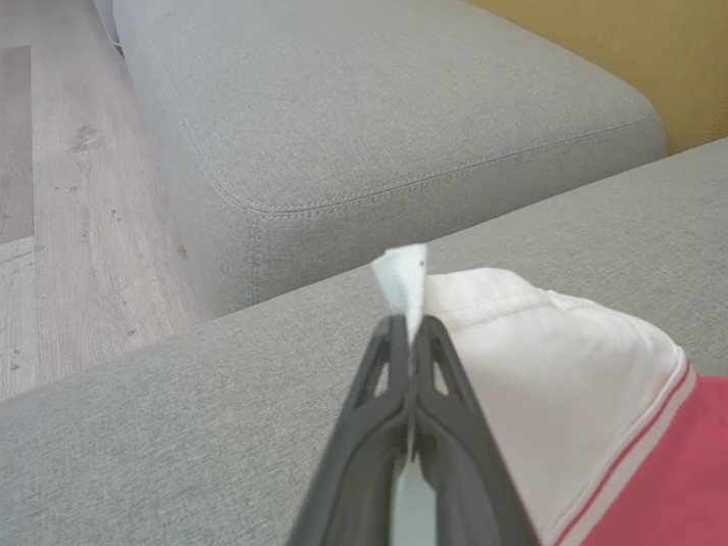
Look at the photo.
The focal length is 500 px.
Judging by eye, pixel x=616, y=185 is 0.400 m from the camera.
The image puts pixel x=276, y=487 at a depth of 0.205 m.
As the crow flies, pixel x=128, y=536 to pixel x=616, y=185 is 0.404 m.
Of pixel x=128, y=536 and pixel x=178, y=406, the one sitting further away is pixel x=178, y=406.
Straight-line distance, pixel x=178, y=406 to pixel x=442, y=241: 0.197 m.
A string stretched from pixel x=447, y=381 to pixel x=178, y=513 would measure 0.166 m.
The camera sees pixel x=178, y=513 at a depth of 0.201 m.
